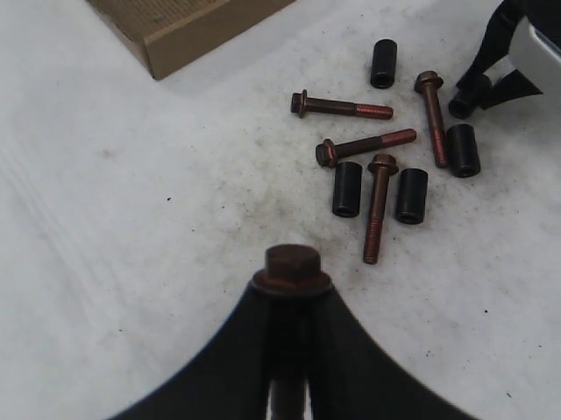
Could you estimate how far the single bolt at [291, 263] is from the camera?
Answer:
10.4 centimetres
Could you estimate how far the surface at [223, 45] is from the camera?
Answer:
33.8 centimetres
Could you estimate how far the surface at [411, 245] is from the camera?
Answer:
28.1 centimetres
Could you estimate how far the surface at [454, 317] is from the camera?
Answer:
26.4 centimetres
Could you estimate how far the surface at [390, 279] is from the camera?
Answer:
27.1 centimetres
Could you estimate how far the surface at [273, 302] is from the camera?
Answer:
10.1 centimetres
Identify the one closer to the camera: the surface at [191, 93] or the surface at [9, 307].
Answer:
the surface at [9, 307]
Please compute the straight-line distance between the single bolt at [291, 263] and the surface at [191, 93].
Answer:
24.2 centimetres
